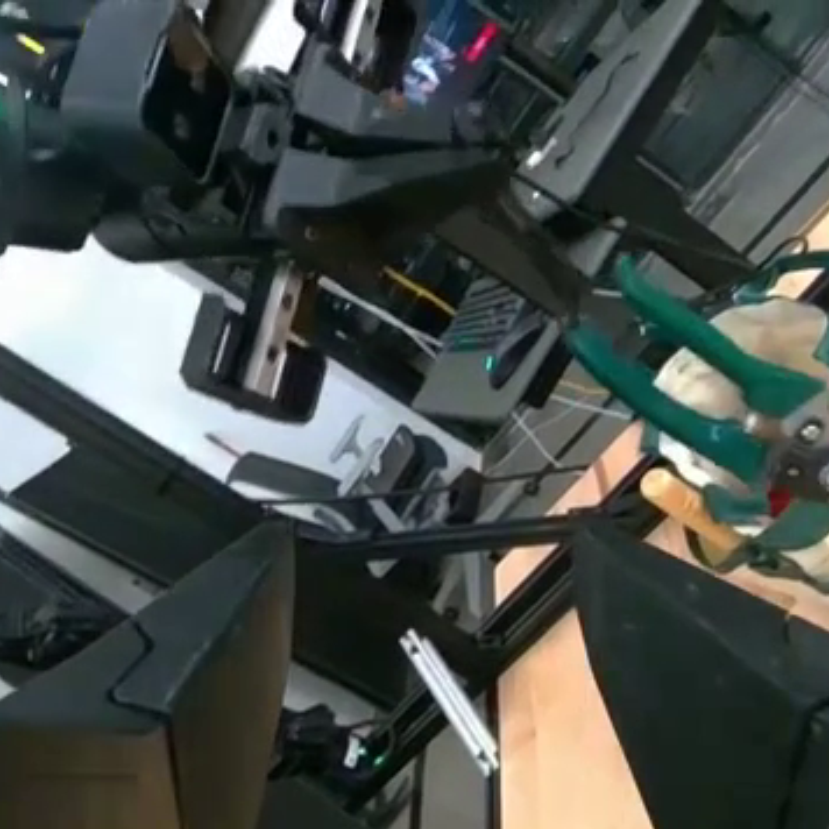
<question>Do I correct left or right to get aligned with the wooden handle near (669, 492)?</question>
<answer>I'd say right.</answer>
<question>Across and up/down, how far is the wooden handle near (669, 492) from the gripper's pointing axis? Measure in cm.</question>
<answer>It's 13.6 centimeters right and 11.1 centimeters down.</answer>
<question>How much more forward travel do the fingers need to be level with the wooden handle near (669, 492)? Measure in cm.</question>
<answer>24.2 centimeters.</answer>
